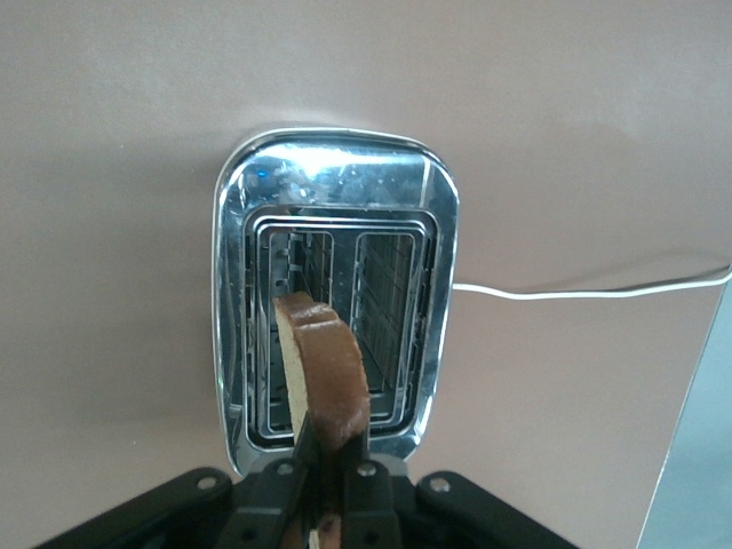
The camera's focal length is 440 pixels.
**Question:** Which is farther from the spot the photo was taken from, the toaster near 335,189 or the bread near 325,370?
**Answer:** Probably the toaster.

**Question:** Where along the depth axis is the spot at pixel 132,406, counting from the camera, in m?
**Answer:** 0.457m from the camera.

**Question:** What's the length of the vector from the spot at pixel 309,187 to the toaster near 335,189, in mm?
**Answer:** I'd say 15mm.

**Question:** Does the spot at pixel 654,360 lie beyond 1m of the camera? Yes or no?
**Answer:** no

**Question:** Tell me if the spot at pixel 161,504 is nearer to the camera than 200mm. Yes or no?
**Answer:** yes

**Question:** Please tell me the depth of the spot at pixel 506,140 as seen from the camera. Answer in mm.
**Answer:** I'd estimate 470mm.

